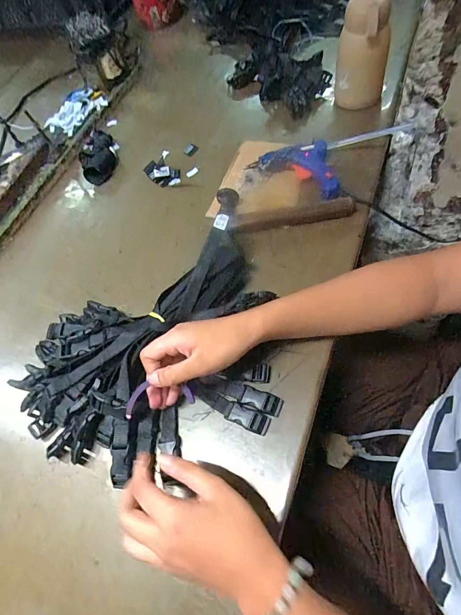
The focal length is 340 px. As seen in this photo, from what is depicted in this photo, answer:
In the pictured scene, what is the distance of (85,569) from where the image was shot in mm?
338

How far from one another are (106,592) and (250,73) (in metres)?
0.804

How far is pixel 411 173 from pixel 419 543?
0.490 meters

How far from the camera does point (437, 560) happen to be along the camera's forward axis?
1.042ft

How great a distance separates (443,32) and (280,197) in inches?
9.71

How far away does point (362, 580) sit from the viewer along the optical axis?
0.396m

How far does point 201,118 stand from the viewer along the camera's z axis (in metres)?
0.667

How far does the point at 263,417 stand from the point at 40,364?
29.2cm

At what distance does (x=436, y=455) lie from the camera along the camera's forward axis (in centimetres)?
35.3

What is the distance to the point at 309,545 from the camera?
435 mm

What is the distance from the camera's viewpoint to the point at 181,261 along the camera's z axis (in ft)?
1.621

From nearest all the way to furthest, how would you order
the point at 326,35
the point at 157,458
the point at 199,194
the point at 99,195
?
the point at 157,458
the point at 199,194
the point at 99,195
the point at 326,35

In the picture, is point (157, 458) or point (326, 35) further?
point (326, 35)

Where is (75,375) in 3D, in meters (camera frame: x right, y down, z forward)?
(-0.175, 0.077, 0.389)

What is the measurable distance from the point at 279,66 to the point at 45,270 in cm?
52.9

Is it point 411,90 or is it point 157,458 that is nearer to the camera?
point 157,458

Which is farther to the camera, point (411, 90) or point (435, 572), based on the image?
point (411, 90)

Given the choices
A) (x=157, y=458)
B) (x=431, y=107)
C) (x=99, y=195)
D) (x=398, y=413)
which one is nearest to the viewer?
(x=157, y=458)

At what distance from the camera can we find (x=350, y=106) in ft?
1.902

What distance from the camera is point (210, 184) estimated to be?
546 millimetres

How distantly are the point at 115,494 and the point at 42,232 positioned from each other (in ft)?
1.396

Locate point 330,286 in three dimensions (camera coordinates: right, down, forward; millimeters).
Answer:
(108, -23, 366)

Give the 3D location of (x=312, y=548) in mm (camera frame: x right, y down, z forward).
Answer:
(106, 310, 431)
